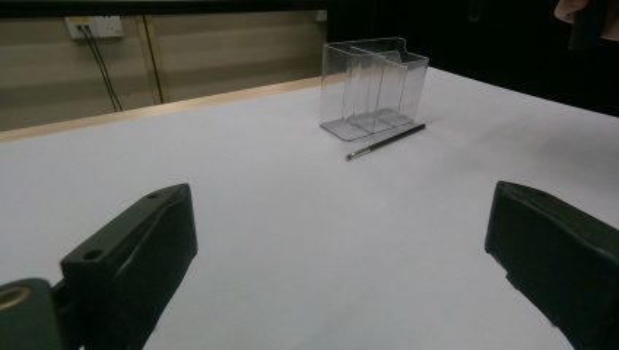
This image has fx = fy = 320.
Q1. Could you check if pixel (486, 196) is closer to the camera than 40 cm?
A1. yes

Q2. Is pixel (114, 26) farther from the camera than pixel (227, 165), or is it the other way around?
A2. It would be pixel (114, 26).

Q3. What distance is pixel (16, 235) from the camera at in centimetres?
A3. Close to 22.9 cm.

Q4. Is the distance from the camera to pixel (86, 61) greater than the distance to pixel (565, 159)?
A4. yes

Q5. Looking at this photo, what's the depth of pixel (186, 98) in centimetres?
A5. 151.1 cm or so.

Q6. Pixel (114, 26) is how far from pixel (565, 159) in centimetres?
A6. Roughly 143.2 cm in a straight line.

Q7. What's the length of the vector from pixel (486, 196) to pixel (86, 61) in centimetres?
A7. roughly 142.2 cm

